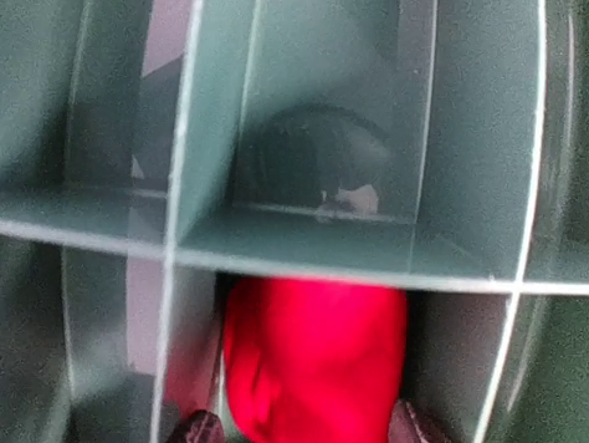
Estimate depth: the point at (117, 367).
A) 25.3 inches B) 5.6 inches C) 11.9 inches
B
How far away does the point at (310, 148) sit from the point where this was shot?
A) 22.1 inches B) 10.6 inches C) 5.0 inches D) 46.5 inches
C
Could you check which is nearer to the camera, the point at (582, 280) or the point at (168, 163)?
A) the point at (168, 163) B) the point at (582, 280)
B
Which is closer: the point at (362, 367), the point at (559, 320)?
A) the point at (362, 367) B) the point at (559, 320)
A
